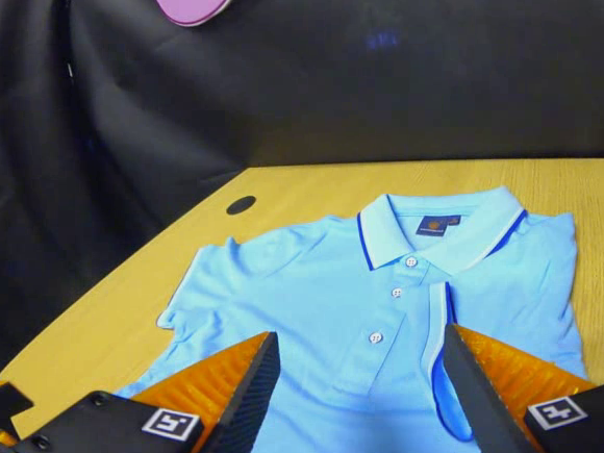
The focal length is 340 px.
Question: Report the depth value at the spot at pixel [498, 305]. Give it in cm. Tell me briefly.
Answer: The range from the camera to the spot at pixel [498, 305] is 19.5 centimetres.

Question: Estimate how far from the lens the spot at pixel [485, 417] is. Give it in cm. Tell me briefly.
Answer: Measured from the camera, the spot at pixel [485, 417] is 7.9 centimetres away.

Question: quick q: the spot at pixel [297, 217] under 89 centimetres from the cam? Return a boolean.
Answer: true

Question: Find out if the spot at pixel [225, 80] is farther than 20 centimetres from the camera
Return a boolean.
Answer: true

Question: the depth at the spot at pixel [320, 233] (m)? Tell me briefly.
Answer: Looking through the camera, the spot at pixel [320, 233] is about 0.386 metres away.

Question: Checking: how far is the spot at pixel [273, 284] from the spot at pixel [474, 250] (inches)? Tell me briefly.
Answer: The distance from the spot at pixel [273, 284] to the spot at pixel [474, 250] is 7.8 inches.

